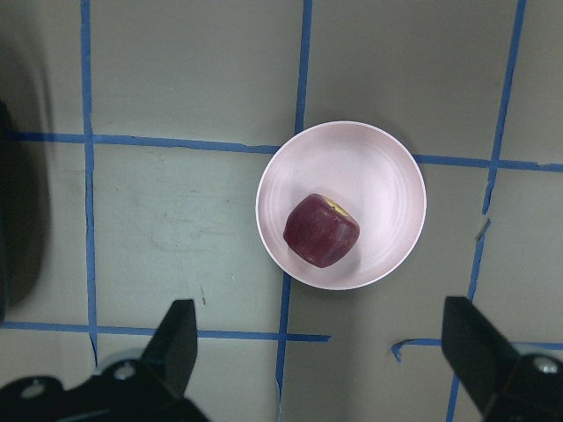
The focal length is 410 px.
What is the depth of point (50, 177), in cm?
47.4
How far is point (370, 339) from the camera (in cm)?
53.6
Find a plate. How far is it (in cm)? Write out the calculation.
Position in the image: (353, 163)
Endpoints: (279, 266), (401, 144)
Size in the image = √((401 - 279)² + (266 - 144)²) = 173 px
Real size ≈ 19.6 cm
Distance = focal length · real size / size in the image = 410 · 19.6 / 173 = 46.5 cm
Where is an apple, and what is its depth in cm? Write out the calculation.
Position in the image: (321, 232)
Endpoints: (294, 209), (345, 253)
Size in the image = √((345 - 294)² + (253 - 209)²) = 67 px
Real size ≈ 7.2 cm
Distance = focal length · real size / size in the image = 410 · 7.2 / 67 = 44.1 cm
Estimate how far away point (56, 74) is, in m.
0.452
